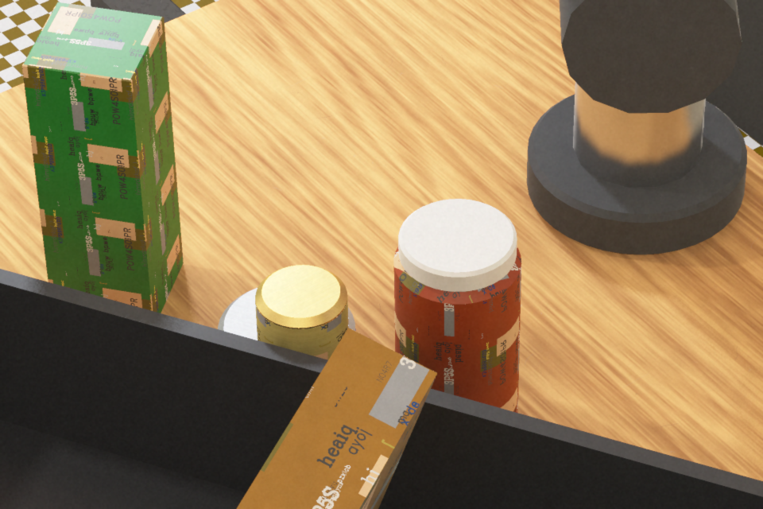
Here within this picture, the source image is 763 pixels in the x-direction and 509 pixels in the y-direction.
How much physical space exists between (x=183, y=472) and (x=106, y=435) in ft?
0.172

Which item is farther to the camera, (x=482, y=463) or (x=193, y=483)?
(x=193, y=483)

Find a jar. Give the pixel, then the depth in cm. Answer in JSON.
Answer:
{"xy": [461, 299], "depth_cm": 165.6}

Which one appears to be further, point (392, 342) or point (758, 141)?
point (758, 141)

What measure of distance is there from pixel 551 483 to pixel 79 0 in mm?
1991

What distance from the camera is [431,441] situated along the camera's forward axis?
1633 mm

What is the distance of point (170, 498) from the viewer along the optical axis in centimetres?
172.3

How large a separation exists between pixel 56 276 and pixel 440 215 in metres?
0.281

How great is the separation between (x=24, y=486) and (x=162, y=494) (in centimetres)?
8.3

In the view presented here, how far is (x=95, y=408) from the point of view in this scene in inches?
68.15

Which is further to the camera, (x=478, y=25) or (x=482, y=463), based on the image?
(x=478, y=25)

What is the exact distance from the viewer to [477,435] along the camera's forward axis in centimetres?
161.4

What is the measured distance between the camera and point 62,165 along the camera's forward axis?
176.2 centimetres

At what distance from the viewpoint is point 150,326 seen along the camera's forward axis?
1.665m

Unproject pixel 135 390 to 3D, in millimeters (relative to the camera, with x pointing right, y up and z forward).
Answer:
(-144, -80, 1706)

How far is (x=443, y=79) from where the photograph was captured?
202.4cm

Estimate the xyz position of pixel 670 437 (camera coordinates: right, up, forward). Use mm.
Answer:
(175, -110, 1759)

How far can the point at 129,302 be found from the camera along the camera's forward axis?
1.826m
